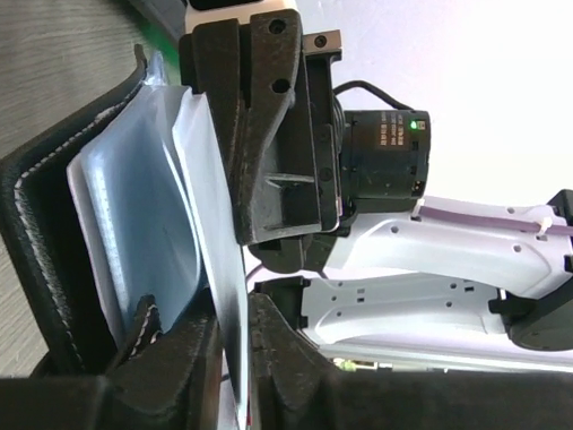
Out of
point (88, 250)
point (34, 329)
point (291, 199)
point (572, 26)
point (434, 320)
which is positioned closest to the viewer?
point (88, 250)

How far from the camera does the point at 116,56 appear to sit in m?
0.348

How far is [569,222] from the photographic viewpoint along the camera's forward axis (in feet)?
1.294

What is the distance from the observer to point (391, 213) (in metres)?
0.363

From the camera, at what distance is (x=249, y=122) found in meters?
0.193

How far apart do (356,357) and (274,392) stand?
2.600 ft

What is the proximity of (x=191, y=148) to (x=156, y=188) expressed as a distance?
0.044ft

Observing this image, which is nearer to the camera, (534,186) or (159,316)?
(159,316)

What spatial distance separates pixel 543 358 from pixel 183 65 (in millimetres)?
907

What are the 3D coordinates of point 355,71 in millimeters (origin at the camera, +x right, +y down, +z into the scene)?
(100, -213, 751)

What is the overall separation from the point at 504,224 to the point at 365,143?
15.1 centimetres

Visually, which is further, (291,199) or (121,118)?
(291,199)

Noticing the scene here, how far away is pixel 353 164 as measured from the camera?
30.2 centimetres

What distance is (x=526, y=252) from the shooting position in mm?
373

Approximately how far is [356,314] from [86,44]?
347 millimetres

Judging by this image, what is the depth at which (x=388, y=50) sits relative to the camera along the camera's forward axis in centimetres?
73.6

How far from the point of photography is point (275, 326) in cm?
10.9

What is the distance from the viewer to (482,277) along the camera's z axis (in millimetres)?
389

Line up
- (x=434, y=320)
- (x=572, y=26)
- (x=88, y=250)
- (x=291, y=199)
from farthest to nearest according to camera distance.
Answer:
(x=572, y=26) → (x=434, y=320) → (x=291, y=199) → (x=88, y=250)

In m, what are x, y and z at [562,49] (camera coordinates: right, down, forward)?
(0.375, -0.226, 0.714)

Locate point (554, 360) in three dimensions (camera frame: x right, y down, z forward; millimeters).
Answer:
(481, 263, 912)

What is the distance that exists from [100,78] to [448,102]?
0.568 meters
